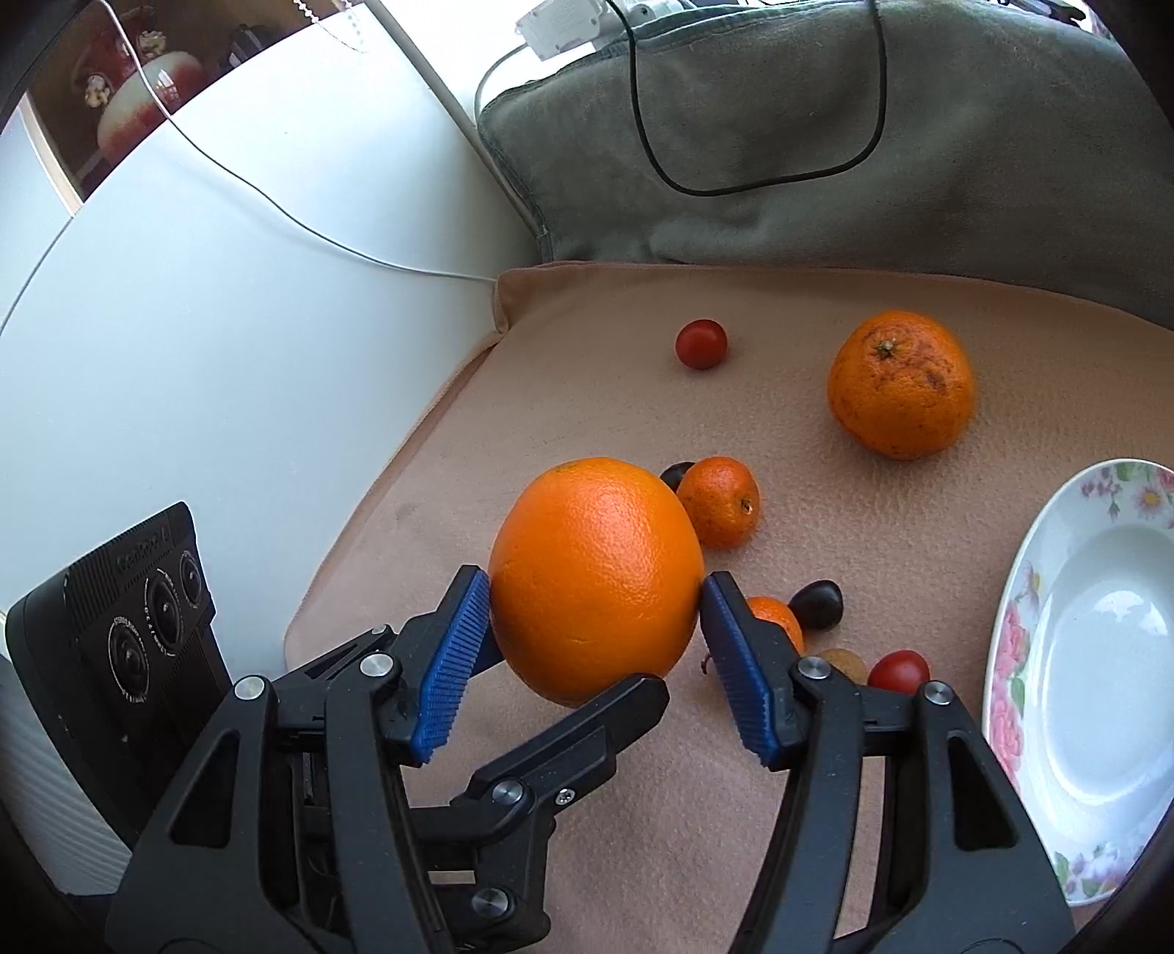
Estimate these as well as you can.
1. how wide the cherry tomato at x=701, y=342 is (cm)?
About 3.3 cm.
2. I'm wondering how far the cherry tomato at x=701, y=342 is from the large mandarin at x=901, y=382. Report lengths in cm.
Straight line: 13.4 cm.
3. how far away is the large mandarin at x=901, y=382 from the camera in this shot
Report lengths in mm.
150 mm, roughly.
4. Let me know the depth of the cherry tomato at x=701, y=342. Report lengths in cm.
The depth is 26.4 cm.
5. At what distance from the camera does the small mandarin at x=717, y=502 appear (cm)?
The depth is 18.2 cm.
